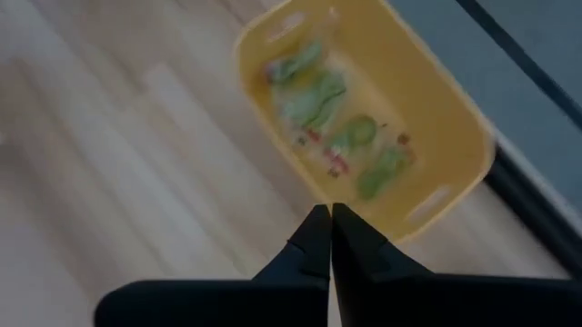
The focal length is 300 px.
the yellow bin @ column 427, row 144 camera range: 220 mm
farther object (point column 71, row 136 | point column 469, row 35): point column 469, row 35
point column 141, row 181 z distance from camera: 211 mm
